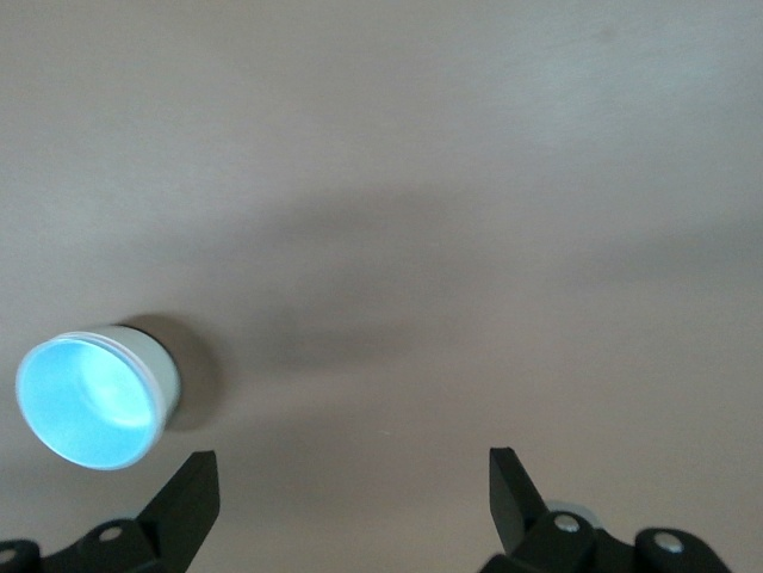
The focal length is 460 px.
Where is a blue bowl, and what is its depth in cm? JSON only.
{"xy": [90, 398], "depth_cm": 39.7}
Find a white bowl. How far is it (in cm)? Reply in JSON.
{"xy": [163, 364], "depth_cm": 39.2}
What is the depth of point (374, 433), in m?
0.410
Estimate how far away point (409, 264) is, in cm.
36.4
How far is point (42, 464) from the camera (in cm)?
46.0
